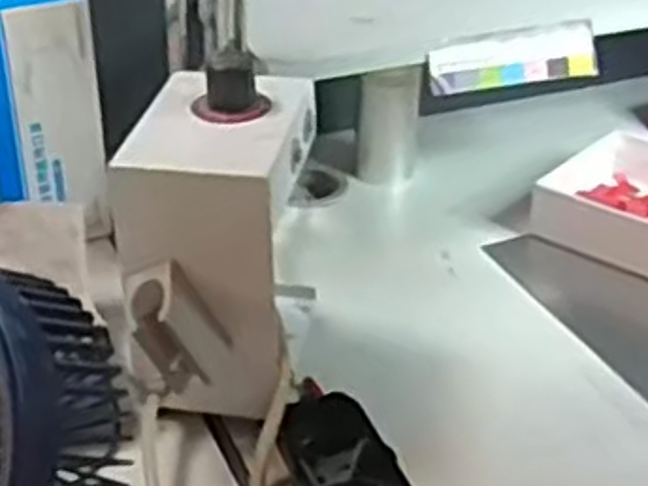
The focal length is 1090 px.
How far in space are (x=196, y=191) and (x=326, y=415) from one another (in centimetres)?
15.1

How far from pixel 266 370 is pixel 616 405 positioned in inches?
8.41

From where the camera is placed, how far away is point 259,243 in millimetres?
555

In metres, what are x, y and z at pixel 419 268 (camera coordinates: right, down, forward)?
(0.067, 0.018, 0.788)

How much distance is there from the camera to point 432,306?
0.74 metres

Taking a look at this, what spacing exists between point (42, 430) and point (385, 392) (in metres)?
0.29

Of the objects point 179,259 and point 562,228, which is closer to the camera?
point 179,259

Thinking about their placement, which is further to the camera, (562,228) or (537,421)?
(562,228)

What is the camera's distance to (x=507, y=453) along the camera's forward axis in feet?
2.07

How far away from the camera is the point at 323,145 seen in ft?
3.00

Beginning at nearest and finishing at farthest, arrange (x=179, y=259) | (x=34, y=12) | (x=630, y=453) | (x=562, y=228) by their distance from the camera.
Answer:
(x=179, y=259), (x=630, y=453), (x=34, y=12), (x=562, y=228)

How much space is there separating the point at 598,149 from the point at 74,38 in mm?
422

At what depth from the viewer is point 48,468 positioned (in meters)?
0.42

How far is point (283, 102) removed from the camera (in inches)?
23.59

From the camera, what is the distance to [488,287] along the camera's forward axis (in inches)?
29.75

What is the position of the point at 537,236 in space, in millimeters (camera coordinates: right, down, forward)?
(155, -5, 808)

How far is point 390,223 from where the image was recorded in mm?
868

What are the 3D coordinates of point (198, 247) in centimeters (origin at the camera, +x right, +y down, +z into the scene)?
(-6.5, 0.2, 56.7)

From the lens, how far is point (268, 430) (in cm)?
59.1

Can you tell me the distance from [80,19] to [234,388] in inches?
10.86

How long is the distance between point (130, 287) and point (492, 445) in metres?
0.23

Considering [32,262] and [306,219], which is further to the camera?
[306,219]

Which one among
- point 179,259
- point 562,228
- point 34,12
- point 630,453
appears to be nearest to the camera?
point 179,259
